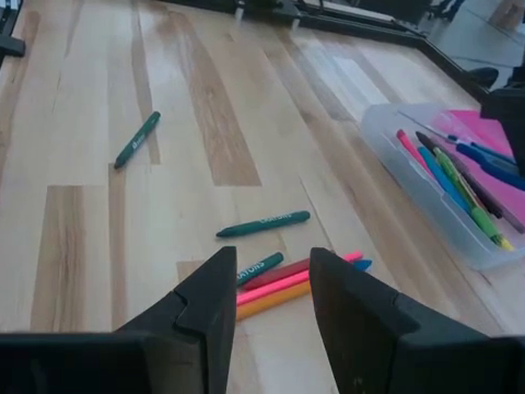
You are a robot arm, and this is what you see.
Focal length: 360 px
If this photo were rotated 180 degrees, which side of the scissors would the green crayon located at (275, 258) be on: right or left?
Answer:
right
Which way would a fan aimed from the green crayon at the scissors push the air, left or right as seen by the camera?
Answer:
right
